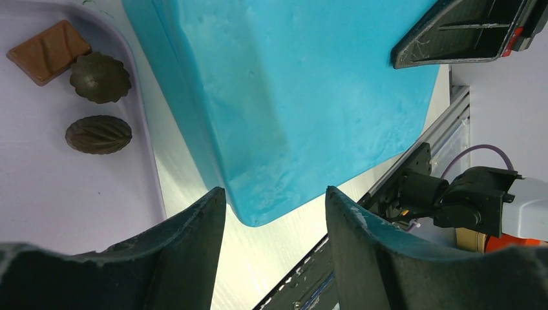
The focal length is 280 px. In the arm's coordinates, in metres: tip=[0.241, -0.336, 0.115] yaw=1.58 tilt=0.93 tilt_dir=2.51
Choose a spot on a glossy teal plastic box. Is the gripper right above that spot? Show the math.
Glossy teal plastic box: pixel (297, 110)
Going straight down, the gripper lands at: (256, 183)
Error right in the image ~ 0.021 m
Error up in the image ~ 0.042 m
Image right, in the arm's axes = (cos(yaw), sin(yaw)) = (cos(1.58), sin(1.58)) = (-0.009, 1.000)
Image up, in the arm's axes = (-sin(yaw), cos(yaw)) = (-1.000, -0.009)
Move = error right * image right + error up * image up = 0.021 * (-0.009, 1.000) + 0.042 * (-1.000, -0.009) = (-0.042, 0.021) m
Target = tip + move = (0.241, -0.336) + (-0.042, 0.021) = (0.199, -0.315) m
Length of the move = sqrt((-0.042)**2 + 0.021**2) = 0.047 m
Lined up (within 0.02 m)? 0.047 >= 0.02, so no
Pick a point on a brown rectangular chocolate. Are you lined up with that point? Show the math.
Brown rectangular chocolate: pixel (44, 56)
Going straight down, the gripper lands at: (256, 183)
Error right in the image ~ -0.088 m
Error up in the image ~ 0.071 m
Image right, in the arm's axes = (cos(yaw), sin(yaw)) = (cos(1.58), sin(1.58)) = (-0.009, 1.000)
Image up, in the arm's axes = (-sin(yaw), cos(yaw)) = (-1.000, -0.009)
Move = error right * image right + error up * image up = -0.088 * (-0.009, 1.000) + 0.071 * (-1.000, -0.009) = (-0.070, -0.089) m
Target = tip + move = (0.241, -0.336) + (-0.070, -0.089) = (0.171, -0.425) m
Length of the move = sqrt((-0.070)**2 + (-0.089)**2) = 0.113 m
Lined up (within 0.02 m)? 0.113 >= 0.02, so no
